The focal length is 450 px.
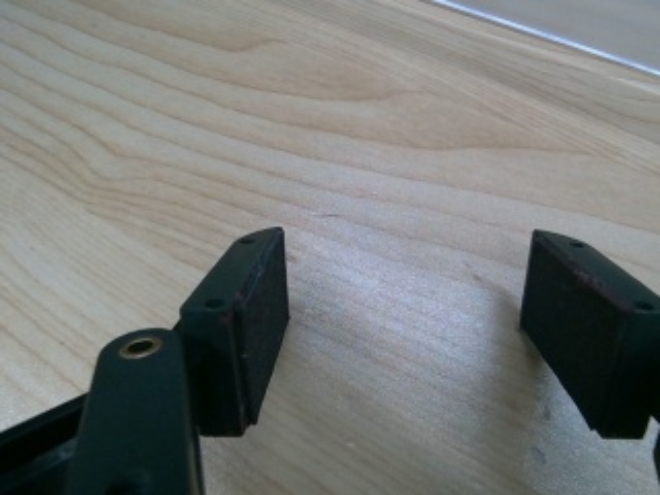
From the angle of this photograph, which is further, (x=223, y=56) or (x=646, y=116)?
(x=223, y=56)

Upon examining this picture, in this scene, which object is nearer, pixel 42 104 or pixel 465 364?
pixel 465 364

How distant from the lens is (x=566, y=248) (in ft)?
0.252

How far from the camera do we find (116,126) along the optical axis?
14.2 centimetres

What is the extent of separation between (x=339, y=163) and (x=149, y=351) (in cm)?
8.1

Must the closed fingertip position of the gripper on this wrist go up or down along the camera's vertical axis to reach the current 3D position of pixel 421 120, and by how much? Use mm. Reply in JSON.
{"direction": "up", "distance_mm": 46}

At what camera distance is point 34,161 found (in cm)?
13.7

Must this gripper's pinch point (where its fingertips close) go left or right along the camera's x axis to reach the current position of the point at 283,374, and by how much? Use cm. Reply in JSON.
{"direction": "left", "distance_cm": 2.9}

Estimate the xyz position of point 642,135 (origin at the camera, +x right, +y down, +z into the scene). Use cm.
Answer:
(9.6, -3.4, 12.8)

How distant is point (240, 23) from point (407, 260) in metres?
0.112

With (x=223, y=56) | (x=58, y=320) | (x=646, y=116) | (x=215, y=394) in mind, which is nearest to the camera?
(x=215, y=394)

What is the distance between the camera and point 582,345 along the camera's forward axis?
6.6 centimetres

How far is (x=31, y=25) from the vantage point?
0.557ft

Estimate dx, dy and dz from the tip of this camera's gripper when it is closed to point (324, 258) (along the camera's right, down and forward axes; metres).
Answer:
(-0.020, -0.004, 0.004)

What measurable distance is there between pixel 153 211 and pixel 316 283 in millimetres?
50

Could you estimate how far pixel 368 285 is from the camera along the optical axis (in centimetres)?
11.0

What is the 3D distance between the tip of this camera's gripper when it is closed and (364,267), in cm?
1.1

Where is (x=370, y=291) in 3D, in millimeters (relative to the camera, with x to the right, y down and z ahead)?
(10, 11, 110)

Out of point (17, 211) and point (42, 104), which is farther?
point (42, 104)

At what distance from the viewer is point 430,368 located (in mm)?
99

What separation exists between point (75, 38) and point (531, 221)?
0.165 metres

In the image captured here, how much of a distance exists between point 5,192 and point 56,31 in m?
0.071

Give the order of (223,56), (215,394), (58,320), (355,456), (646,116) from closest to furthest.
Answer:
1. (215,394)
2. (355,456)
3. (58,320)
4. (646,116)
5. (223,56)

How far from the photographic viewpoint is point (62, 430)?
0.065m

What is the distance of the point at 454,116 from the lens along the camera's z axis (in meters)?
0.136

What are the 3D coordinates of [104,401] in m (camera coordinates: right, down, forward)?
(-0.026, 0.018, 0.054)
